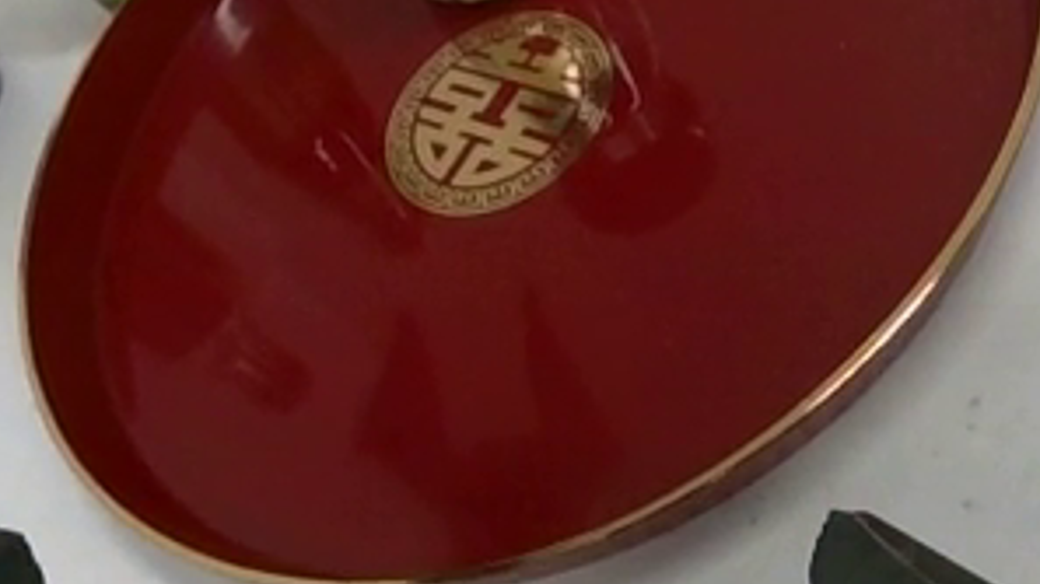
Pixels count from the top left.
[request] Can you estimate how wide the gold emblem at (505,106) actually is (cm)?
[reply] The real-world width of the gold emblem at (505,106) is close to 7.0 centimeters.
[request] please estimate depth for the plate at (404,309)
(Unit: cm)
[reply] The plate at (404,309) is at a depth of 37.0 centimeters.
